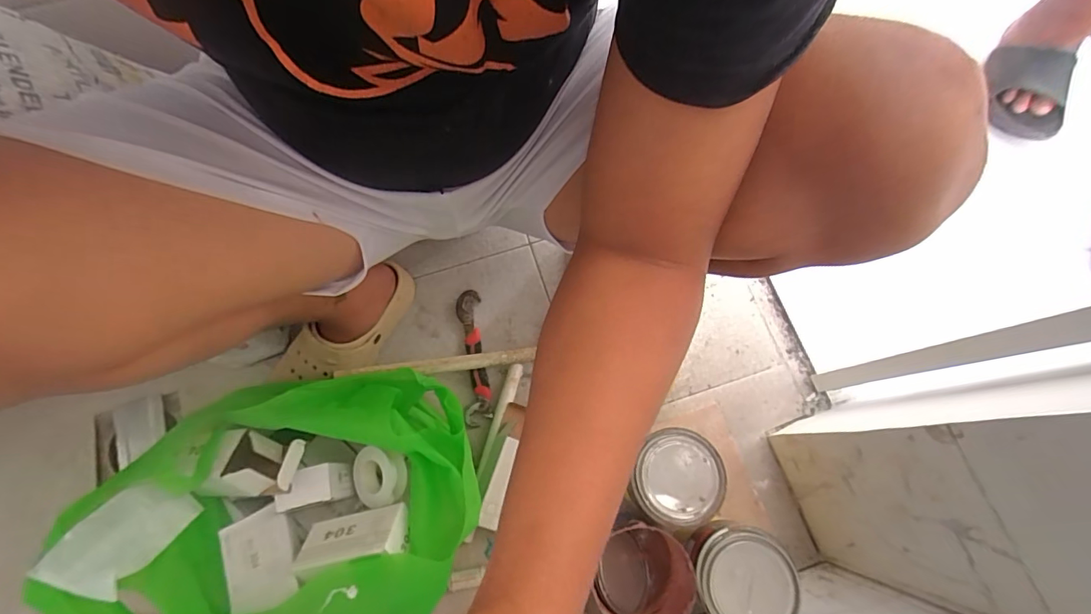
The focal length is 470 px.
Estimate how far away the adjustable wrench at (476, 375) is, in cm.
69.4
